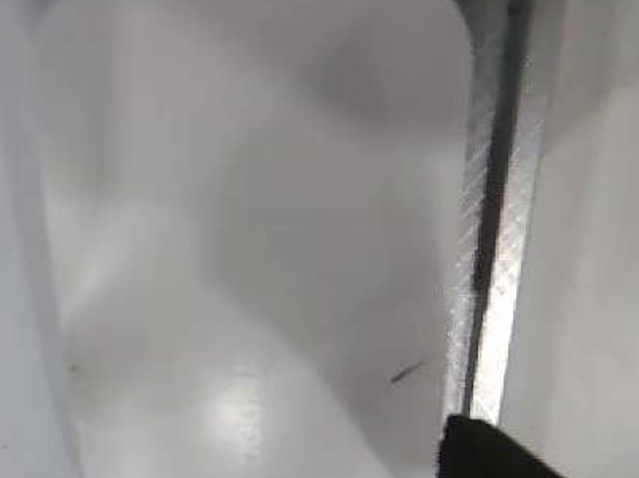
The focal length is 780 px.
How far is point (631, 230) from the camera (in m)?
0.149
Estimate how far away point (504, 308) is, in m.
0.152
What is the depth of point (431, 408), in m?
0.126
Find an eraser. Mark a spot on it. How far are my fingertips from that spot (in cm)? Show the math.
Where the fingertips would meet: at (211, 471), depth ~ 12.1 cm
Eraser: at (255, 305), depth ~ 12.1 cm
Ahead = object depth - fingertip depth = 12.1 - 12.1 = 0.0 cm
Right of the fingertips ~ 0.7 cm
Down from the fingertips ~ -2.6 cm
Total distance = sqrt(ahead**2 + right**2 + down**2) = sqrt(0.0**2 + 0.7**2 + (-2.6)**2) = 2.7 cm
